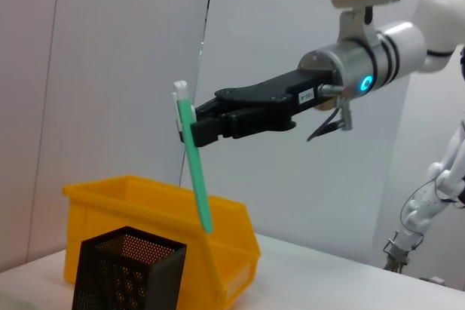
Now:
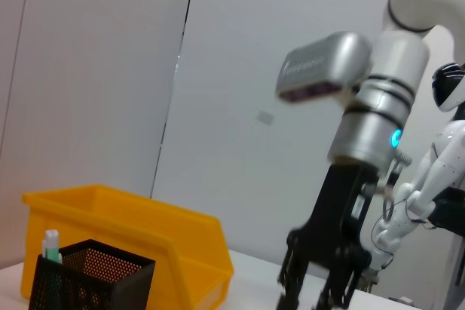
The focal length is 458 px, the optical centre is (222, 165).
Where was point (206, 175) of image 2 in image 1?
[231, 162]
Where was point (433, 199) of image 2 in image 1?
[463, 178]
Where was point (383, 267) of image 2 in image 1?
[413, 247]
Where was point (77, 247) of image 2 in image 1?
[115, 234]
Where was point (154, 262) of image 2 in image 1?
[185, 245]
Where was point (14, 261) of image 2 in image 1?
[57, 248]
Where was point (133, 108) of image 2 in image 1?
[159, 101]
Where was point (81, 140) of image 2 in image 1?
[112, 134]
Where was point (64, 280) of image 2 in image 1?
[106, 264]
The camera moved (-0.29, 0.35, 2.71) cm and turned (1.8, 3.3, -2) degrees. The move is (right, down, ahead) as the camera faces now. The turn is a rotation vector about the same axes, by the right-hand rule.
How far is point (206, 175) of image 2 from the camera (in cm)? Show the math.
Same point in image 1: (231, 162)
Lens distortion: small
Without the rotation = (231, 162) rotated by (-1.8, -3.3, 2) degrees = (204, 176)
Disparity in x = 204 - 206 = -2 px, too small to triangulate
Depth by eye ≈ 90.6 cm
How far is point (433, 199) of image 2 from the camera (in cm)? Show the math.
Same point in image 1: (463, 178)
Lens distortion: small
Without the rotation = (463, 178) rotated by (-1.8, -3.3, 2) degrees = (430, 200)
Disparity in x = 430 - 433 = -3 px, too small to triangulate
Depth by eye ≈ 190.9 cm
